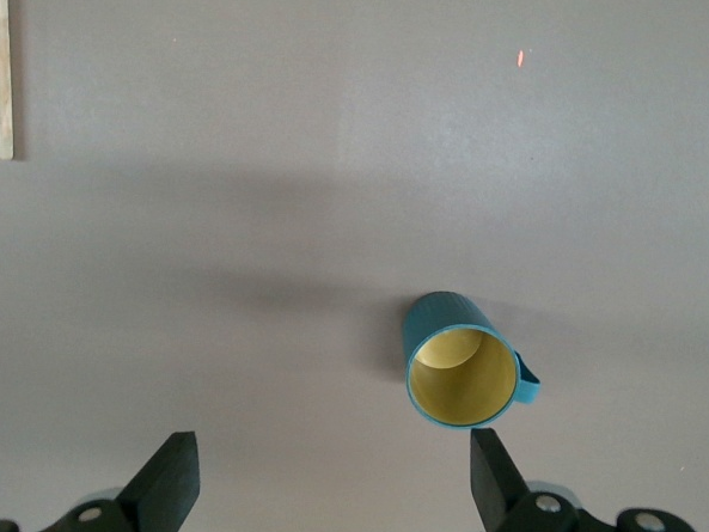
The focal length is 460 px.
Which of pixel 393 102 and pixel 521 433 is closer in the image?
pixel 393 102

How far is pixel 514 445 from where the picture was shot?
17.44 inches

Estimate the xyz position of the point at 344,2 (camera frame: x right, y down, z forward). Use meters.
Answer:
(-0.008, -0.209, 0.366)

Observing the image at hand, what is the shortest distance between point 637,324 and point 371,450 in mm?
275

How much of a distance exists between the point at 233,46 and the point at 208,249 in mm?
171

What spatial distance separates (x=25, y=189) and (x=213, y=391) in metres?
0.246

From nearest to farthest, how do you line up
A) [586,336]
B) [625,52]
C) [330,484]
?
1. [625,52]
2. [586,336]
3. [330,484]

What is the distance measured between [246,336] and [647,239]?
0.367 metres

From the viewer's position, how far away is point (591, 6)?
1.172 feet

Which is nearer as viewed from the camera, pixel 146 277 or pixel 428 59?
pixel 428 59

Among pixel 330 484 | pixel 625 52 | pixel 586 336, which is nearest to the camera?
pixel 625 52

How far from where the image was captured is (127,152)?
15.76 inches

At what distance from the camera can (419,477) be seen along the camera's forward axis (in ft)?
1.492

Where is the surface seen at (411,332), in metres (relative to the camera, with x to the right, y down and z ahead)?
(0.045, 0.053, 0.365)

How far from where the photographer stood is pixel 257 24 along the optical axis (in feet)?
1.224

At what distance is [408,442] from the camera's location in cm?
44.7

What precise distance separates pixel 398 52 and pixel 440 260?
17.6 cm

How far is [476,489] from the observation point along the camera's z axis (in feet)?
0.460

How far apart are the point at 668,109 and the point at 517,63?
13.1cm

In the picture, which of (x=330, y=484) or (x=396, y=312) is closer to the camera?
(x=396, y=312)

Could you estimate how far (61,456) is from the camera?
0.468 m

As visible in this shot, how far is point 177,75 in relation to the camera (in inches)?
15.15

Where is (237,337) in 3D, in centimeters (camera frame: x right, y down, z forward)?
(-10.9, 6.7, 43.2)
